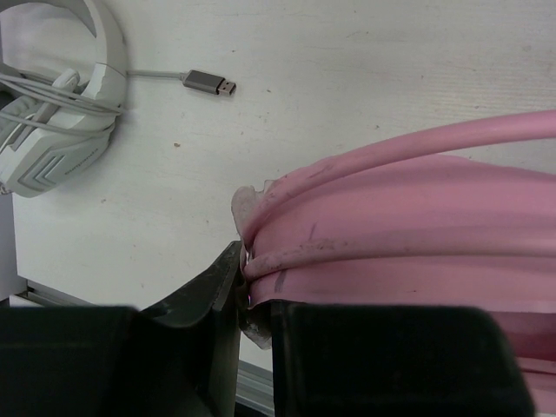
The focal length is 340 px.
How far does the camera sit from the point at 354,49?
0.847 ft

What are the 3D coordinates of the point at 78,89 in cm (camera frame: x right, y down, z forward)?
(-17.0, -10.8, 29.8)

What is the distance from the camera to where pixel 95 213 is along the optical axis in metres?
0.39

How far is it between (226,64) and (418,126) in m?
0.17

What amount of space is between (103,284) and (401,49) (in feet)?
1.29

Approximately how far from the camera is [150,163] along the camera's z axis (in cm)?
34.7

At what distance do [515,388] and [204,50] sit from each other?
0.33 metres

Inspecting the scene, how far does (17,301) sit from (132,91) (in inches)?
13.89

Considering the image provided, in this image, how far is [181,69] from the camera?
1.031 ft

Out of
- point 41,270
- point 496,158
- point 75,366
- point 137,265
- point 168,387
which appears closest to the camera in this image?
point 75,366

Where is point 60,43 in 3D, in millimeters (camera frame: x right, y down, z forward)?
(-224, -179, 358)

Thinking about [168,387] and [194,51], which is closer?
[168,387]

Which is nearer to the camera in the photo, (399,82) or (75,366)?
(75,366)

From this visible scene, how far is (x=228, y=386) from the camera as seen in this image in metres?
0.10

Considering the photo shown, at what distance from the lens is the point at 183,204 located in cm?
34.1

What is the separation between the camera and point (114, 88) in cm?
30.9

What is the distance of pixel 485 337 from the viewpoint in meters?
0.03

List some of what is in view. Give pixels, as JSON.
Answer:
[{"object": "pink headband", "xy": [417, 226]}]
